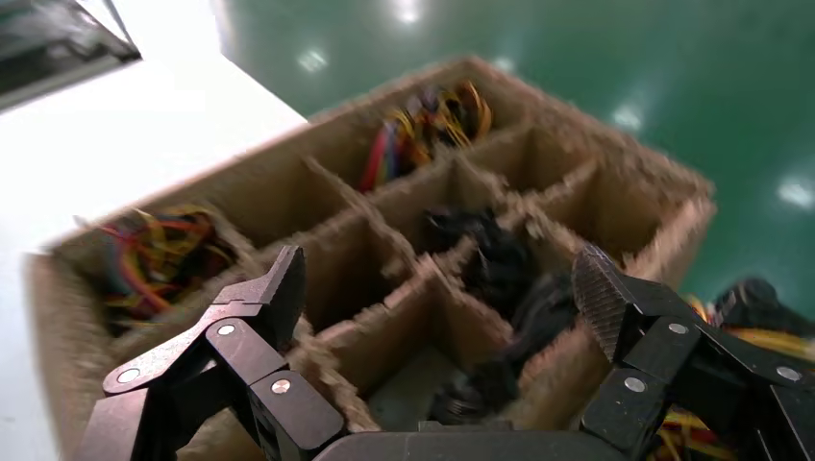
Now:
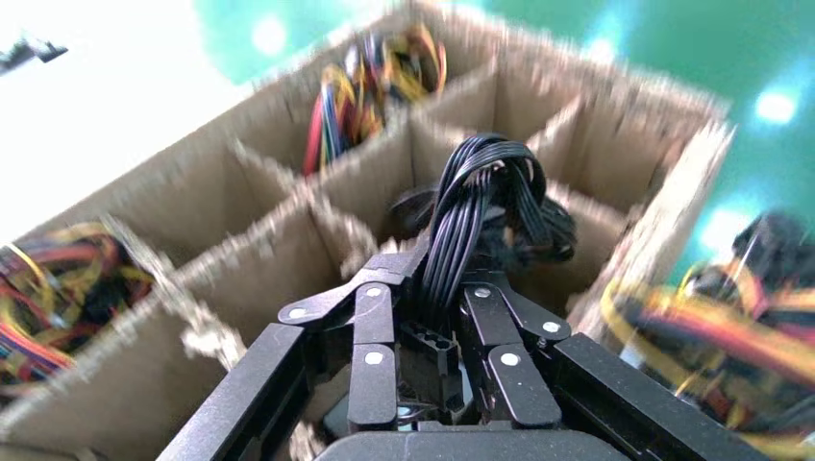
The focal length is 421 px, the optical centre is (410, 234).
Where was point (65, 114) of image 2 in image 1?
[156, 113]
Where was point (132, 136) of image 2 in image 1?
[209, 139]
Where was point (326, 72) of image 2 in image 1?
[390, 111]
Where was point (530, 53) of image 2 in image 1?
[559, 117]
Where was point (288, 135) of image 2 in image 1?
[350, 157]
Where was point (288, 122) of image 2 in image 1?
[352, 147]
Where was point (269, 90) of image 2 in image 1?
[342, 119]
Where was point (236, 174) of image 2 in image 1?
[305, 183]
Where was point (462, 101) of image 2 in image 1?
[499, 148]
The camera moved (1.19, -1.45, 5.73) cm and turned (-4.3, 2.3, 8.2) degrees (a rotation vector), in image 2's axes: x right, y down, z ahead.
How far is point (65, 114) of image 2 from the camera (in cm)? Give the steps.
Same point in image 1: (156, 113)
Lens distortion: small
Corrected for the turn = (156, 113) rotated by (4.3, -2.3, -8.2) degrees = (109, 115)
Disparity in x = 109 - 65 = 44 px
Pixels from centre = 109 - 410 = -301 px
Depth = (focal length × move right - pixels from centre × move ahead) / disparity = (421 × 1.19 - (-301) × 5.73) / 44 = (500.99 - (-1724.73)) / 44 = 2225.72 / 44 = 50.6 cm
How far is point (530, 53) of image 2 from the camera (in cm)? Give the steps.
Same point in image 1: (559, 117)
Lens distortion: small
Corrected for the turn = (559, 117) rotated by (4.3, -2.3, -8.2) degrees = (523, 65)
Disparity in y = 65 - 53 = 12 px
Pixels from centre = 65 - 234 = -169 px
Depth = (focal length × move down - pixels from centre × move ahead) / disparity = (421 × (-1.45) - (-169) × 5.73) / 12 = (-610.45 - (-968.37)) / 12 = 357.92 / 12 = 29.8 cm
